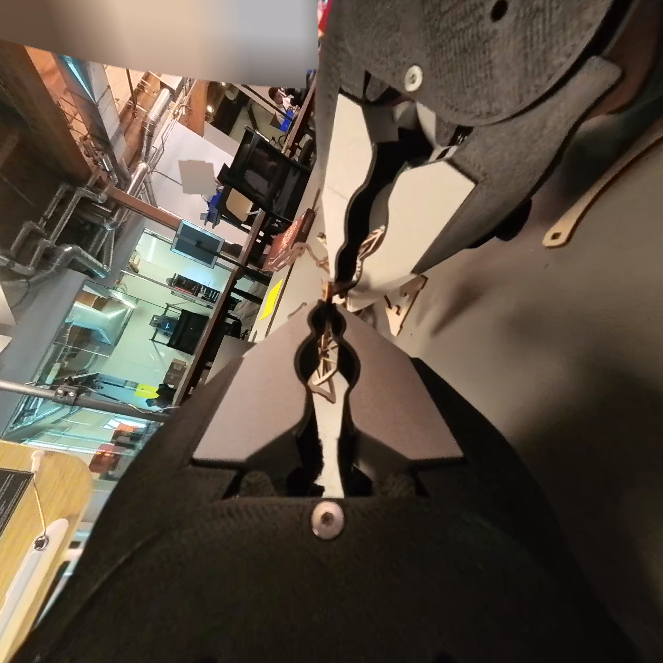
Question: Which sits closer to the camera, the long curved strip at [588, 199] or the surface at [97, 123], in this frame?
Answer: long curved strip at [588, 199]

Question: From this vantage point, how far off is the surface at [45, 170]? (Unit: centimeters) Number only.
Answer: 376.3

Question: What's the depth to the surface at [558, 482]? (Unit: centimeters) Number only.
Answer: 9.0

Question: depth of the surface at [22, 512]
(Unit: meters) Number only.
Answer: 0.294

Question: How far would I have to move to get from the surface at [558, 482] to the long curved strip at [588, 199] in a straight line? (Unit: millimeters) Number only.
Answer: 108

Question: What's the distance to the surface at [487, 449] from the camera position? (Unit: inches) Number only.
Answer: 2.6

